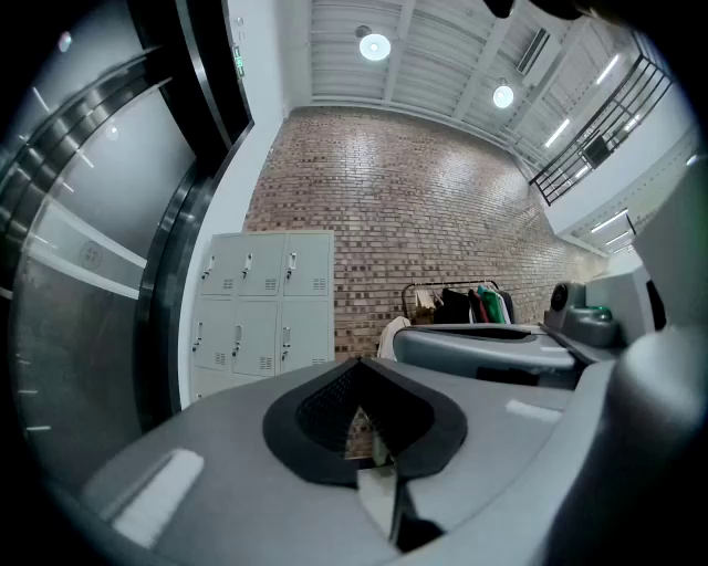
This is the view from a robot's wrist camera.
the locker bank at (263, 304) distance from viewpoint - 89cm
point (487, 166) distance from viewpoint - 237cm
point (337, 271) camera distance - 143cm
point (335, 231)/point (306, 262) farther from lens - point (335, 231)
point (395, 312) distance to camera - 137cm
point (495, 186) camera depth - 217cm
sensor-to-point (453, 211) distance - 181cm
